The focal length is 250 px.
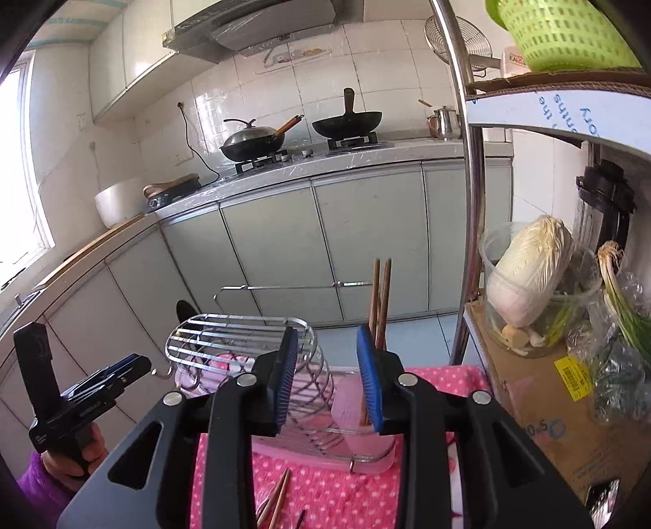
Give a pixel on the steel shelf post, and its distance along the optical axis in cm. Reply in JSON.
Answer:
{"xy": [474, 212], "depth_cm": 37.8}

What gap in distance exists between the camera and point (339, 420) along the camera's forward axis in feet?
0.619

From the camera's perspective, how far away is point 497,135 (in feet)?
2.184

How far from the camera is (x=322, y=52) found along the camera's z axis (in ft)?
3.275

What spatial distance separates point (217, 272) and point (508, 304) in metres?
1.129

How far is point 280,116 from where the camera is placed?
1.220 metres

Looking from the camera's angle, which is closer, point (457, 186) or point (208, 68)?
point (457, 186)

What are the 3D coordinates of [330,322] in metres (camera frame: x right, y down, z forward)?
(0.023, 0.261, 1.186)

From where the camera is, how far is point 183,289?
1.157 metres

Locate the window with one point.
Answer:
(25,171)

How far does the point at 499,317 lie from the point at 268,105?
1.462 m

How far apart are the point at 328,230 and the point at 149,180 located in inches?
60.89

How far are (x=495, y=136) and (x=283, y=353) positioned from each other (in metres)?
1.003

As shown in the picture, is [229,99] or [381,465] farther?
[229,99]

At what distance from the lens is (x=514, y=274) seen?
295 millimetres

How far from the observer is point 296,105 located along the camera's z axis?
1182 mm

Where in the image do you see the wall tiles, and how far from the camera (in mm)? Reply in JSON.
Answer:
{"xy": [261, 98], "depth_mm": 1170}

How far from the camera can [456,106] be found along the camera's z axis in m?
1.047

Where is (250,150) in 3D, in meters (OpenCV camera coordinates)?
(-0.342, -0.534, 1.015)
